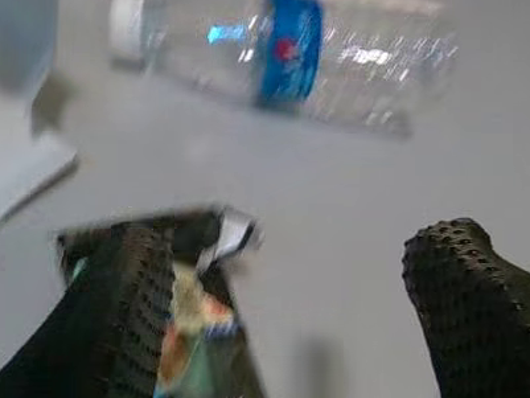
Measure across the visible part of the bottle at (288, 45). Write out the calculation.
Actual span ≈ 16.0 cm
Edges: (109, 15), (447, 73)
Apparent span = sqrt((447 - 109)^2 + (73 - 15)^2) = 343 px
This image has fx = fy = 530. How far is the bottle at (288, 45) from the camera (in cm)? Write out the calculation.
Depth = focal length * actual span / apparent span = 530 * 16.0 / 343 = 24.7 cm
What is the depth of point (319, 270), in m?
0.204
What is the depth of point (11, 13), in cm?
18.9
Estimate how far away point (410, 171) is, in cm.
25.7
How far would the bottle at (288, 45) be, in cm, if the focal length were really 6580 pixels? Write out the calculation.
Depth = focal length * actual span / apparent span = 6580 * 16.0 / 343 = 306.9 cm
